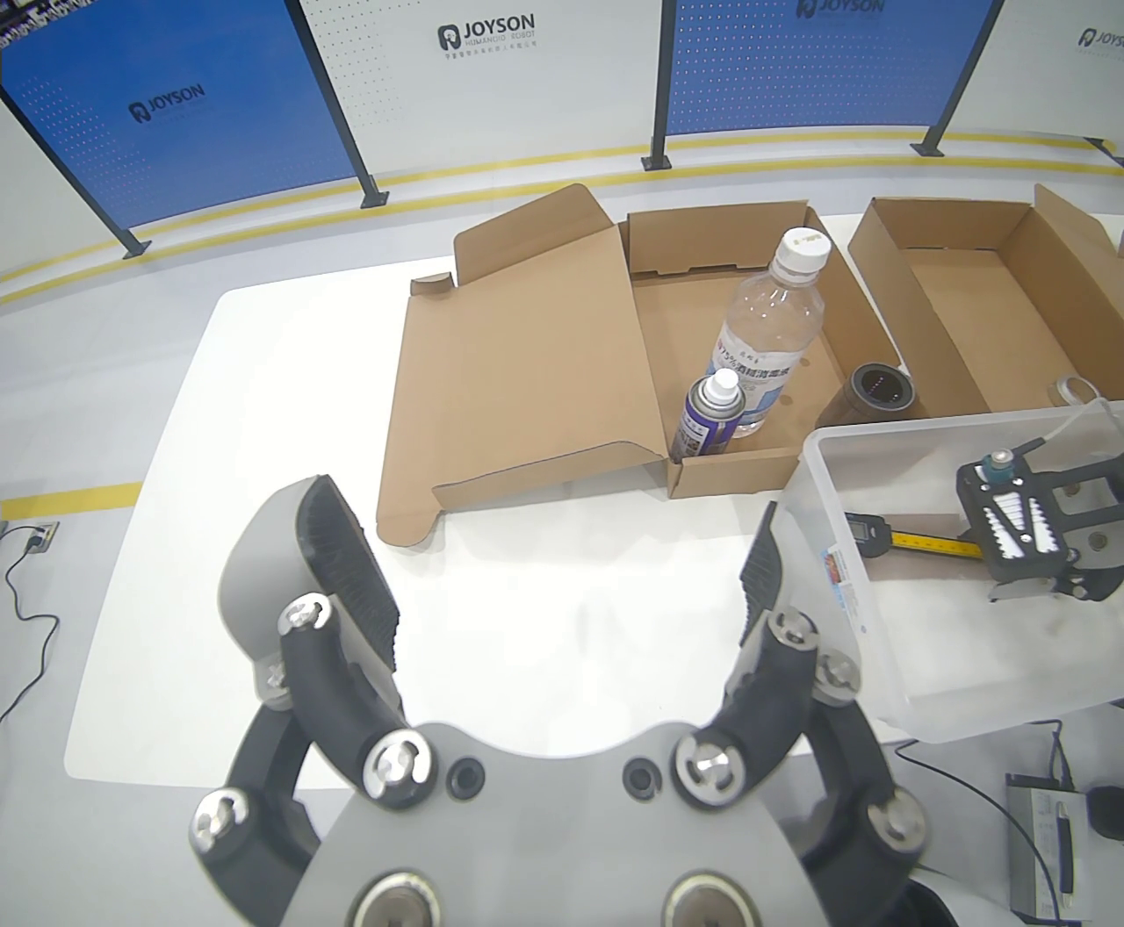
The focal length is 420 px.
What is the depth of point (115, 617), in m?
0.379
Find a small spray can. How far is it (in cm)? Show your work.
Pixel: (716, 400)
Edges: (684, 410), (736, 426)
Span in pixels = √((736 - 684)² + (426 - 410)²) = 54 px
Actual span ≈ 4.1 cm
Depth = focal length × actual span / span in pixels = 420 × 4.1 / 54 = 31.9 cm
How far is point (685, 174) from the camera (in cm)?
202.8
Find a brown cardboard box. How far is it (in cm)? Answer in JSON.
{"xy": [997, 300], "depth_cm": 45.4}
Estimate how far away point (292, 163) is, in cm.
203.0
